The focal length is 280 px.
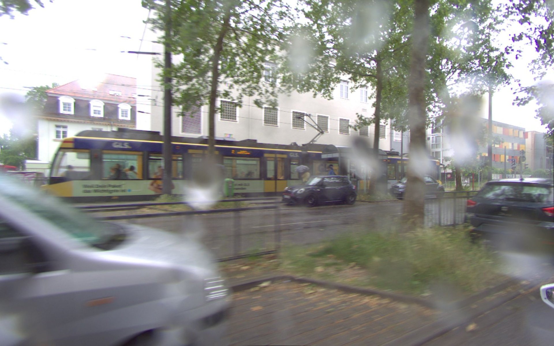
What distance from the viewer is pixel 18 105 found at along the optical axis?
218 feet

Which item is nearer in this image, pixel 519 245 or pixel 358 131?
pixel 519 245

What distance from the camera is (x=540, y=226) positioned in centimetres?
491

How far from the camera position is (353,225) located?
18.1ft

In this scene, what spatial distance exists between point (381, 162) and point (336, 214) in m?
9.60

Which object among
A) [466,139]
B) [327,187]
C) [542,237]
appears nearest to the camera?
[542,237]

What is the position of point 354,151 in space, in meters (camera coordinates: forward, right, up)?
(16.99, 4.51, 1.37)

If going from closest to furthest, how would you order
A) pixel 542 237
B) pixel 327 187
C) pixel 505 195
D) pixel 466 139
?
pixel 542 237
pixel 505 195
pixel 327 187
pixel 466 139

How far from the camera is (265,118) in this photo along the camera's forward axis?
83.4ft

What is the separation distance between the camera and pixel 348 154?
16748 millimetres

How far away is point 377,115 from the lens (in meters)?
15.5

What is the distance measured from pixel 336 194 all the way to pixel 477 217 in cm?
806

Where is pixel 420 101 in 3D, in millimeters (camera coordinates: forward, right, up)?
(5004, 2484, 1254)

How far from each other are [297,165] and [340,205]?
145 inches

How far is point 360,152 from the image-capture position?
56.8 feet

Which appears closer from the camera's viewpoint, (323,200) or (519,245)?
(519,245)

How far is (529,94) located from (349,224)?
418 inches

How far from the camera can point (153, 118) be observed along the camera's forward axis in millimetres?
20349

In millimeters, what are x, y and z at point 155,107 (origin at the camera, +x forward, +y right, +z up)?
(20430, -8864, 4668)

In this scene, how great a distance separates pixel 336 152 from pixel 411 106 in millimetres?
11521

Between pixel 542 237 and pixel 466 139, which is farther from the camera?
pixel 466 139

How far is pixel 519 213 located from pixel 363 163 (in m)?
12.4

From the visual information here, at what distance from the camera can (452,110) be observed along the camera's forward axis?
1961 cm
